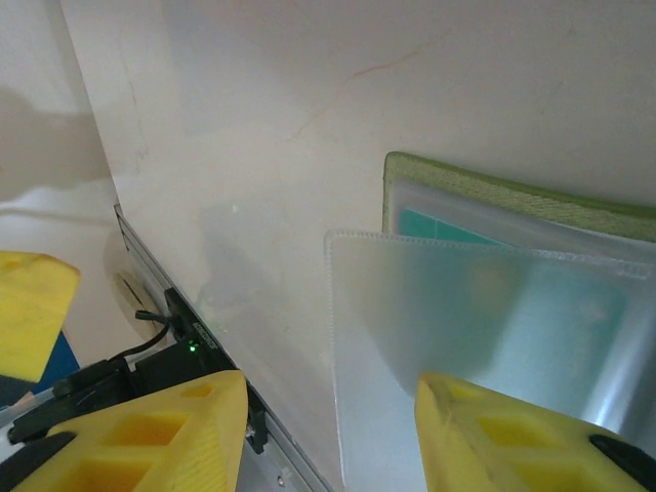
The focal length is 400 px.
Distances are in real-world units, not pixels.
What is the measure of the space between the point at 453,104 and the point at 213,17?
0.429ft

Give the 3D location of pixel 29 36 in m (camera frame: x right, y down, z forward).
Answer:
(-0.339, -0.239, 0.456)

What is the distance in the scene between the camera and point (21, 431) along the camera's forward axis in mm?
302

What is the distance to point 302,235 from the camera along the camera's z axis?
0.583 feet

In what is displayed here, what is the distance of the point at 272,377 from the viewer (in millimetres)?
283

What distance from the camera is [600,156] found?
7.6 centimetres

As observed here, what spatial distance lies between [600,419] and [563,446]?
35 mm

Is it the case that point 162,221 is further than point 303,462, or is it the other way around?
point 162,221

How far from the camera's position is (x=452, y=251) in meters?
0.101

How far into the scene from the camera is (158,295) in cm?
52.2

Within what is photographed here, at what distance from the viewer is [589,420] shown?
0.089m

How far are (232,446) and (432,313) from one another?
6.2 centimetres

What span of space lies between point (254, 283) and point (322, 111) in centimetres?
13.4

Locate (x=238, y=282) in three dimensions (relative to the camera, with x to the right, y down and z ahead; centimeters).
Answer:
(-5.9, 2.4, 26.9)

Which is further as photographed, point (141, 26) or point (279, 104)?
point (141, 26)

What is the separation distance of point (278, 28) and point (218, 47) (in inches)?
2.03

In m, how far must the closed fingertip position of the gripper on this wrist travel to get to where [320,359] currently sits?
0.117

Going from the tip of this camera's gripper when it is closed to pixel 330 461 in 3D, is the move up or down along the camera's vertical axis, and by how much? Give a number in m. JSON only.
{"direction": "down", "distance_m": 0.100}

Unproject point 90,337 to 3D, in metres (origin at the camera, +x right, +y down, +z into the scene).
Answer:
(-0.382, 0.149, 0.649)

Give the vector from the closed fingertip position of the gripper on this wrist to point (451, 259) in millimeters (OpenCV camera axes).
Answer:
(30, -30, 8)

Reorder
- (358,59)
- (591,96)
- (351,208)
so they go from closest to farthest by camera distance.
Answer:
(591,96)
(358,59)
(351,208)

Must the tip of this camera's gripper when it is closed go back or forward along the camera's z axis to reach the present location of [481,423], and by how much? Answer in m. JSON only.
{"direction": "back", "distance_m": 0.024}

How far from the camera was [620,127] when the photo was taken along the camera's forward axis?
0.072 m

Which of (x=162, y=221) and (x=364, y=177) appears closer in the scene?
(x=364, y=177)

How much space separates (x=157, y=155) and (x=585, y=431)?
33.0cm

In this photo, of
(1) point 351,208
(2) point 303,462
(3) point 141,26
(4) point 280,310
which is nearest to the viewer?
(1) point 351,208

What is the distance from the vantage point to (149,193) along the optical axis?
39.2 cm
